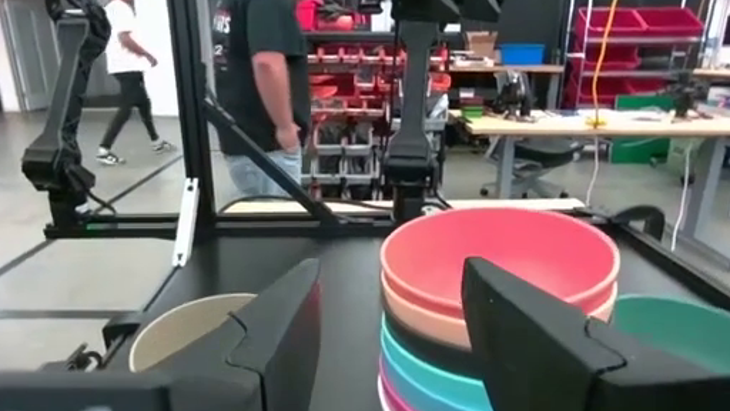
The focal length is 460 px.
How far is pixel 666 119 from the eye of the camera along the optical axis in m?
2.538

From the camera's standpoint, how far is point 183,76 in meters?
0.700

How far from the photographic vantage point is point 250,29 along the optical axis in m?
1.316

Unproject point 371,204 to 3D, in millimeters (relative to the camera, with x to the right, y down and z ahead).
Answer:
(12, -2, 941)

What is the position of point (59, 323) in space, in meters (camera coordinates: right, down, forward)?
(-1.313, 0.505, 1.916)

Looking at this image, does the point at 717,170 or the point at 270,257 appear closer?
the point at 270,257

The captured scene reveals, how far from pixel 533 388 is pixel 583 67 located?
4.971m

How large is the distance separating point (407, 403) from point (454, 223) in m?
0.142

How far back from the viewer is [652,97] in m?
4.167

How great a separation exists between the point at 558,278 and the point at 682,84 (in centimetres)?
286.8

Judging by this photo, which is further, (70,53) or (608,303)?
(70,53)

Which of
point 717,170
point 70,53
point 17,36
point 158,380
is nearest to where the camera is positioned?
point 158,380

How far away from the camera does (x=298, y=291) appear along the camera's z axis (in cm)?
8.4

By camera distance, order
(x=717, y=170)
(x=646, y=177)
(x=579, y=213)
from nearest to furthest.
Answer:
(x=579, y=213)
(x=717, y=170)
(x=646, y=177)

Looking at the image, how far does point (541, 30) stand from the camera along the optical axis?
4633 mm

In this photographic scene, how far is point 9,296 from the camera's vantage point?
212.3 cm

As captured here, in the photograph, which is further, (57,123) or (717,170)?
(717,170)

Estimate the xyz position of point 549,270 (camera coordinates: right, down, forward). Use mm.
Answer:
(134, 47, 340)

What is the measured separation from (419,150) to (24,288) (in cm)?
231.2

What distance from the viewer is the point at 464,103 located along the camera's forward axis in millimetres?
2672

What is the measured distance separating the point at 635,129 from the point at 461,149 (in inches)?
97.88

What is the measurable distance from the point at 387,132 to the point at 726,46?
3225 millimetres

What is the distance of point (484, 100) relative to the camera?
2717mm
